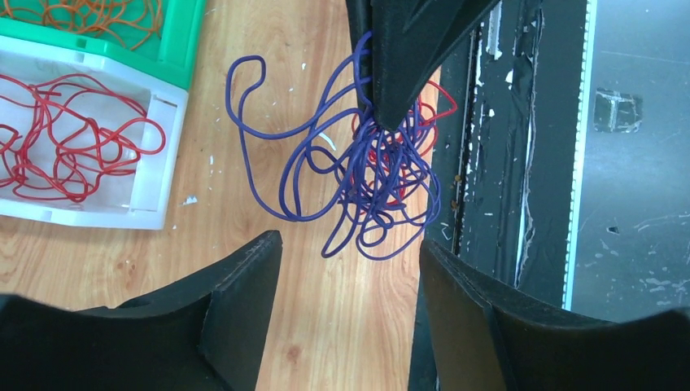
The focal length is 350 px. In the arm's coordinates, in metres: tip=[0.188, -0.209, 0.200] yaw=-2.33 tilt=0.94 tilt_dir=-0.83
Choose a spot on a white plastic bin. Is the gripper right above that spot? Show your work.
White plastic bin: pixel (29, 59)
Spot straight below the gripper: (335, 231)
Offset right in the picture: about -0.219 m
Offset up in the picture: about 0.119 m
Picture right, in the arm's axes = (cos(yaw), sin(yaw)) = (cos(-2.33), sin(-2.33)) = (-0.688, -0.725)
Picture up, in the arm's axes = (-sin(yaw), cos(yaw)) = (0.725, -0.688)
Move = offset right * picture right + offset up * picture up = -0.219 * (-0.688, -0.725) + 0.119 * (0.725, -0.688) = (0.237, 0.077) m
New position = tip + move = (0.188, -0.209) + (0.237, 0.077) = (0.425, -0.132) m
Distance to move = sqrt(0.237^2 + 0.077^2) = 0.249 m
Lined up (within 0.02 m)? 0.249 >= 0.02, so no
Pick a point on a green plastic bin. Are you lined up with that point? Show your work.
Green plastic bin: pixel (163, 57)
Spot straight below the gripper: (335, 231)
Offset right in the picture: about -0.141 m
Offset up in the picture: about 0.139 m
Picture right, in the arm's axes = (cos(yaw), sin(yaw)) = (cos(-2.33), sin(-2.33)) = (-0.688, -0.725)
Picture up, in the arm's axes = (-sin(yaw), cos(yaw)) = (0.725, -0.688)
Move = offset right * picture right + offset up * picture up = -0.141 * (-0.688, -0.725) + 0.139 * (0.725, -0.688) = (0.198, 0.007) m
New position = tip + move = (0.188, -0.209) + (0.198, 0.007) = (0.386, -0.202) m
Distance to move = sqrt(0.198^2 + 0.007^2) = 0.198 m
Lined up (within 0.02 m)? 0.198 >= 0.02, so no
